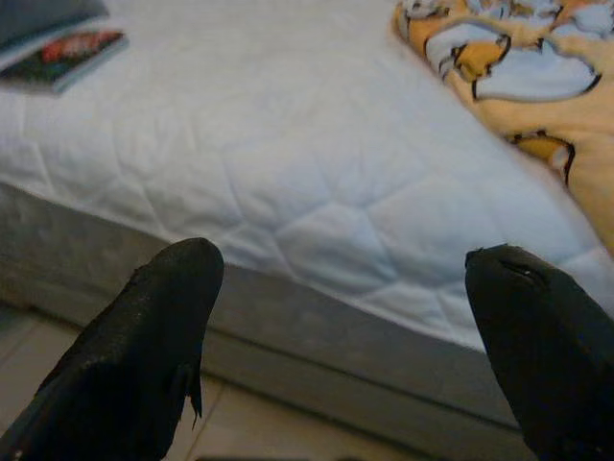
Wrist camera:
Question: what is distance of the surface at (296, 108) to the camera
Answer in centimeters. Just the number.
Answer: 49.4

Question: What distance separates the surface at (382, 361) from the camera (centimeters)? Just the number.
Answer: 49.4

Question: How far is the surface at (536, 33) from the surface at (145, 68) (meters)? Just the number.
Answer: 0.560

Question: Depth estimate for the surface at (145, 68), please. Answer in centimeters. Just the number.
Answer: 60.4

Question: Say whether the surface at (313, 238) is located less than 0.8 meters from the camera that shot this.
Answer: yep

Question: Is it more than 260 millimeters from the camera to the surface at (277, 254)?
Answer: yep

